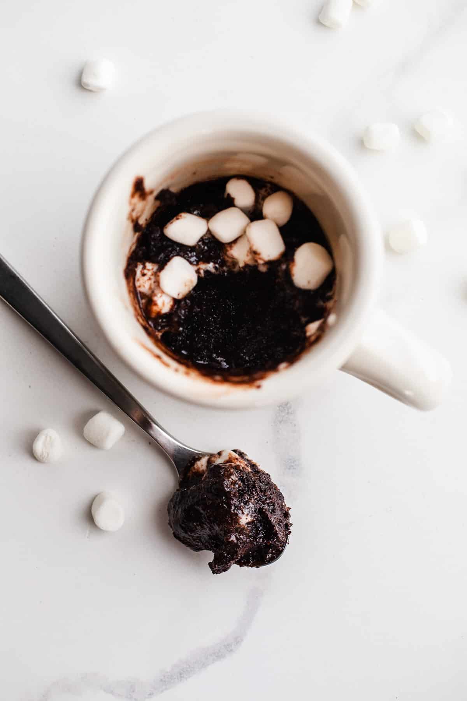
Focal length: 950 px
How much distance separates the camera from the mini marshmallow at <311, 266>? Use cm.

Around 28.8 centimetres.

Give the depth of the mug handle at <400, 364> relative to the camera. Use cm.

Around 27.1 centimetres.

What depth would a depth sensor at the camera report for the chocolate mug cake at <232, 276>? Use cm.

Around 29.4 centimetres.

Report the depth value at the white ceramic mug at <332, 209>. Use cm.

Around 27.8 centimetres.

How far from the camera would you say the mug rim at <333, 335> is? Use cm.

Around 26.9 centimetres.

Depth of the spot at pixel <12, 454> from the viewer? Use cm.

Around 33.2 centimetres.

